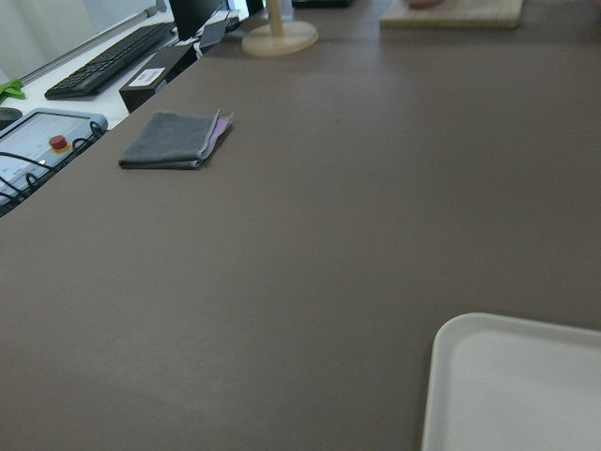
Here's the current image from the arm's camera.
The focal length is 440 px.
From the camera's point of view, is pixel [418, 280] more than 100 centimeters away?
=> No.
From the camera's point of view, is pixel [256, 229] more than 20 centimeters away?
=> Yes.
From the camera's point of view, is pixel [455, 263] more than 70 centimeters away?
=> No.
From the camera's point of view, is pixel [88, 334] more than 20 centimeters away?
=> Yes.
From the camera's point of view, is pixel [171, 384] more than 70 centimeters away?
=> No.
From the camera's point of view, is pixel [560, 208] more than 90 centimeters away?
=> No.
